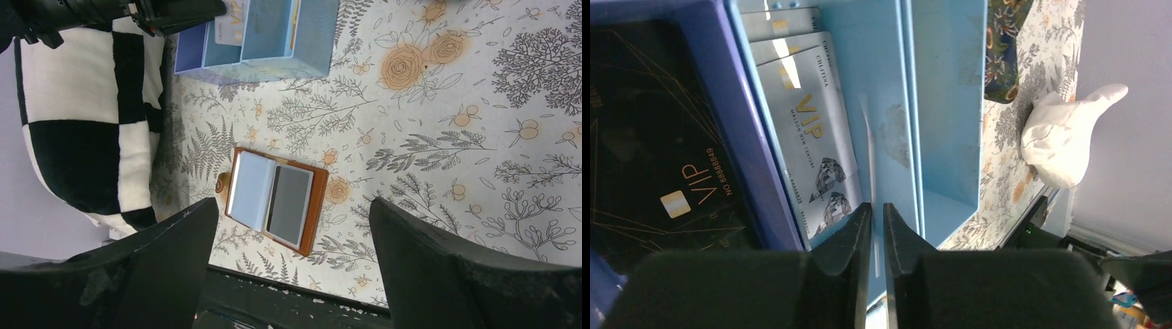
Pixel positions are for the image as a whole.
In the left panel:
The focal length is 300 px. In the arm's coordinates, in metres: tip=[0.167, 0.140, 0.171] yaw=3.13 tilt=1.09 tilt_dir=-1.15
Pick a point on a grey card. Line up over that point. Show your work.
Grey card: at (288, 204)
Spot straight below the gripper: (407, 194)
Offset right in the picture ≈ -0.139 m
Offset up in the picture ≈ -0.013 m
Picture right, in the arm's axes = (cos(yaw), sin(yaw)) = (cos(3.13), sin(3.13)) = (-1.000, 0.012)
Picture up, in the arm's axes = (-sin(yaw), cos(yaw)) = (-0.012, -1.000)
Move = offset right × picture right + offset up × picture up = -0.139 × (-1.000, 0.012) + (-0.013) × (-0.012, -1.000) = (0.139, 0.011) m
New position = tip + move = (0.167, 0.140) + (0.139, 0.011) = (0.306, 0.151) m
Length of the move = √(0.139² + 0.011²) = 0.139 m
Already lined up (within 0.02 m)? 0.139 ≥ 0.02, so no
